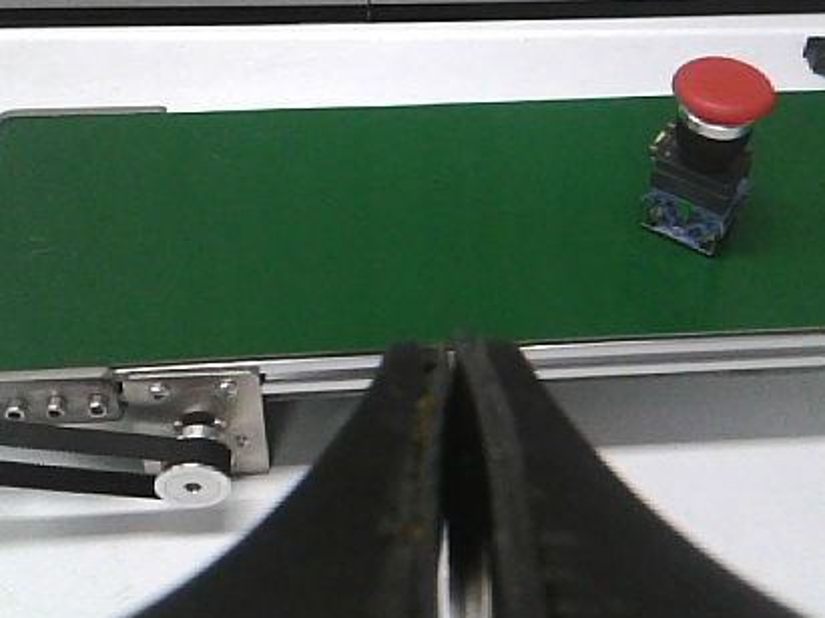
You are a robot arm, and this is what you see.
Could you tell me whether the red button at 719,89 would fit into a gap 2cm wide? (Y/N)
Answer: N
